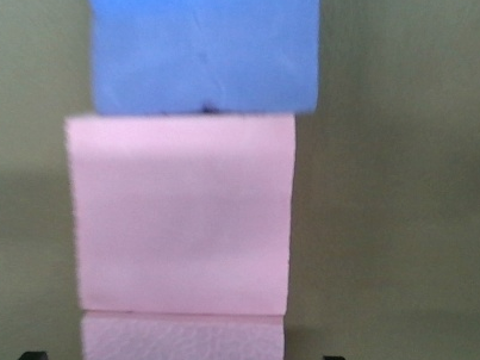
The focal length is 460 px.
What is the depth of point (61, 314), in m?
0.206
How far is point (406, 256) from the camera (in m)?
0.189
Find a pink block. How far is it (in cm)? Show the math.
Location: (182, 198)
Opposite edges: (74, 215), (288, 215)
Size in pixels = 288 - 74 = 214 px
Physical size: about 6.4 cm
Depth = focal length * physical size / size in pixels = 460 * 6.4 / 214 = 13.8 cm
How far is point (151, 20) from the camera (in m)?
0.130
